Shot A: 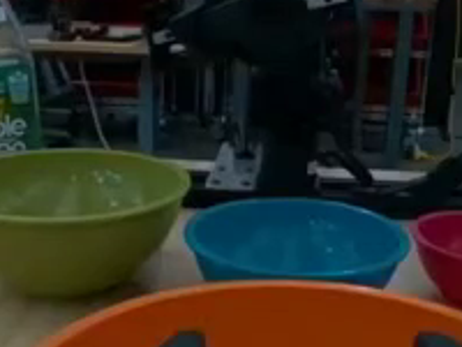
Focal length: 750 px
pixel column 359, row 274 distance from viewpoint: 457 mm.
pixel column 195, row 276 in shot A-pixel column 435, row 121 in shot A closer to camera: Pixel column 195, row 276 in shot A.
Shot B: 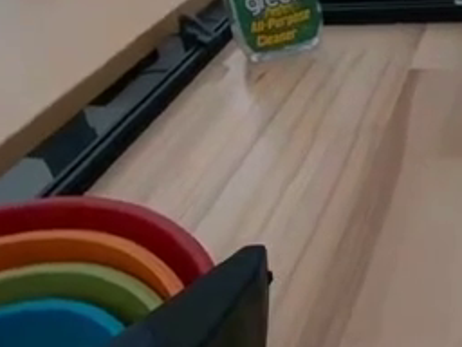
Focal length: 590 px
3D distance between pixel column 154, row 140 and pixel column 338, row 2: 310 mm.
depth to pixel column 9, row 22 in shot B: 888 mm.
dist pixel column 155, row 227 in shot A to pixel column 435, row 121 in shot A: 3803 mm.
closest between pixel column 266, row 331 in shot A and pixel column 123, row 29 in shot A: Pixel column 266, row 331 in shot A.
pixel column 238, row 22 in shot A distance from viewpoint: 554 mm.
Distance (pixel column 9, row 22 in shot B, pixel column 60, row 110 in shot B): 318 mm.
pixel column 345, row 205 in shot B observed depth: 445 mm.
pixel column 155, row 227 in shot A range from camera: 536 mm.
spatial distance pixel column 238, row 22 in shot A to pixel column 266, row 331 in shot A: 276 mm.
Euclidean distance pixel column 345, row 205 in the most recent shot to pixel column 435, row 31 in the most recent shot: 314 mm.
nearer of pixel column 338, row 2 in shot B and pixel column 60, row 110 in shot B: Pixel column 60, row 110 in shot B.
